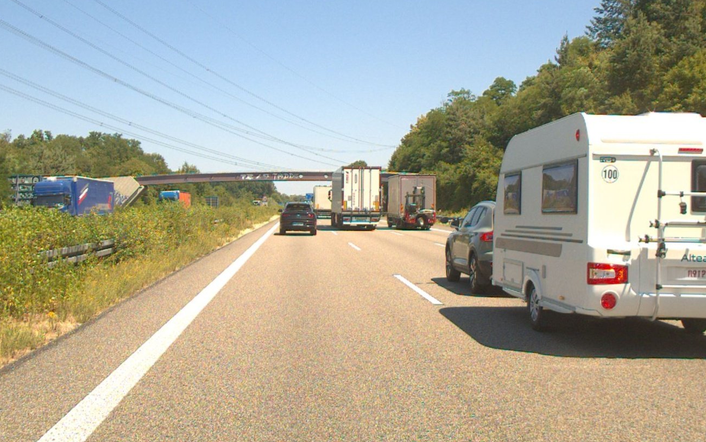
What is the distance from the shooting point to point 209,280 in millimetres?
17822

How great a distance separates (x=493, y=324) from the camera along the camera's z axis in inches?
463

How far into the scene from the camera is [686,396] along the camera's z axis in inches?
290

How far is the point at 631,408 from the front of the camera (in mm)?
6964

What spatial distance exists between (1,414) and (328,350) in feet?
12.3

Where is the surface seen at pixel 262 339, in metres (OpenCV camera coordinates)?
(-1.05, 1.31, 10.15)

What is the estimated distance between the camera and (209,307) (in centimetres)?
1319

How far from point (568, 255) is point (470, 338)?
1478 millimetres

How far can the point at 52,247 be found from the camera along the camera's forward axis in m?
14.3

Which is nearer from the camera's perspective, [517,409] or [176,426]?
[176,426]

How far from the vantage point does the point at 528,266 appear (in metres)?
11.7

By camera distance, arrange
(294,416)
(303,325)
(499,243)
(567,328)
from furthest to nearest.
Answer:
(499,243), (303,325), (567,328), (294,416)

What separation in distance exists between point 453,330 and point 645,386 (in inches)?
134

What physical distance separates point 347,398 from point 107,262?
1000cm

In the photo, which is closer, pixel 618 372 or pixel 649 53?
pixel 618 372

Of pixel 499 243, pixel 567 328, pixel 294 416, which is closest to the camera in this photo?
pixel 294 416

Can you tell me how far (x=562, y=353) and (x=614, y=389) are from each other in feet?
6.49

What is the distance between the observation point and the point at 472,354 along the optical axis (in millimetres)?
9259

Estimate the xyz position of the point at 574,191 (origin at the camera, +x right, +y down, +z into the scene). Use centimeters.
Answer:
(250, -32, 1000)

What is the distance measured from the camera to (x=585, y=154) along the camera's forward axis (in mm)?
9472

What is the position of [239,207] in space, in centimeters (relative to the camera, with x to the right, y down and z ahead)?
(-781, -89, 5993)

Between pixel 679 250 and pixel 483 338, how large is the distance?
9.65 feet
